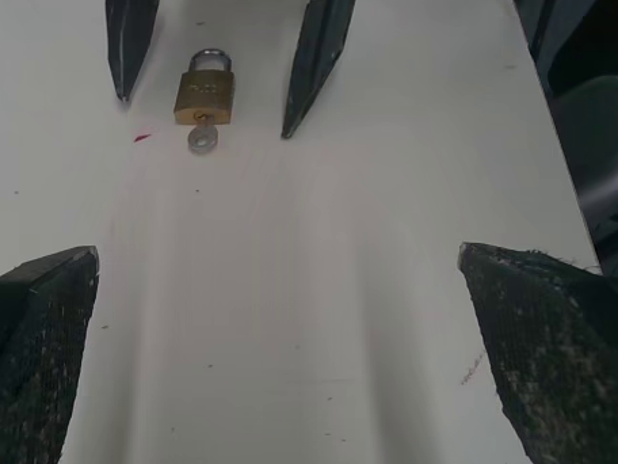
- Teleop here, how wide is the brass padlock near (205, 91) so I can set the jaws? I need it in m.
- About 0.022 m, judging by the image.
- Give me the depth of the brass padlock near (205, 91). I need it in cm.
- Somewhere near 21.8 cm.
